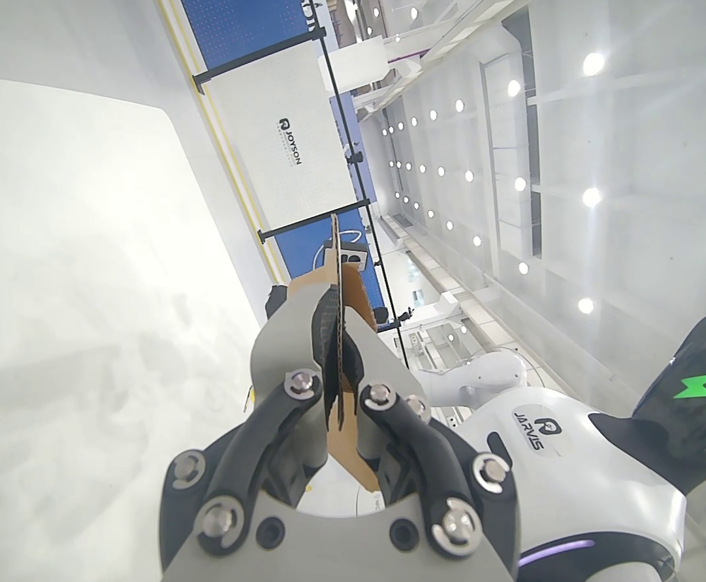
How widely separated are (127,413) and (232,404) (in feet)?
0.881

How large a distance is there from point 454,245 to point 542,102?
3.444m

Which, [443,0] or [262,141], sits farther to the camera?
[443,0]

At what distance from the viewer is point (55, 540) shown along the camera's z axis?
0.211 meters

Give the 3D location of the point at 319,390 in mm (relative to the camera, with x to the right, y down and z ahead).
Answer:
(-10, 29, 89)

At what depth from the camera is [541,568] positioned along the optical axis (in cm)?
36.5

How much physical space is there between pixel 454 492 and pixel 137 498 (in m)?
0.409

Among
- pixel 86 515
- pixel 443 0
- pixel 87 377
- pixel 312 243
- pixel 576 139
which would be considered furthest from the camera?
pixel 443 0

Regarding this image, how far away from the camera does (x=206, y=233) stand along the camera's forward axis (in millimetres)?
697

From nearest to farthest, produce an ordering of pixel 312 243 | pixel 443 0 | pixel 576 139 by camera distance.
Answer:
pixel 312 243, pixel 576 139, pixel 443 0

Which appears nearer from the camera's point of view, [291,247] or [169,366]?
[169,366]

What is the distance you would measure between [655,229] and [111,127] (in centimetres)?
491.2

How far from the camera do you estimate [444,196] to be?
295.12 inches

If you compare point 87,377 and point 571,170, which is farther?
point 571,170

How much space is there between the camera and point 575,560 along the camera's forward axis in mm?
344

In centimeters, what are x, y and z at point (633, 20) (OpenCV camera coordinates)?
(285.3, -275.4, 305.1)

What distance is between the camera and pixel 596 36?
347.4 cm

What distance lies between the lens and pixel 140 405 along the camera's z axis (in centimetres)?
36.1

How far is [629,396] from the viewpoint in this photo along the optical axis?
13.289 ft

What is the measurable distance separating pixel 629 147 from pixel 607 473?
459.6 cm

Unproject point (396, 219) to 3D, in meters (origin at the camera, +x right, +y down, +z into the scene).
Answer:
(1.148, -1.896, 8.550)

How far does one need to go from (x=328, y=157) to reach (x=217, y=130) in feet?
3.380

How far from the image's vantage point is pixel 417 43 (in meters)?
5.185
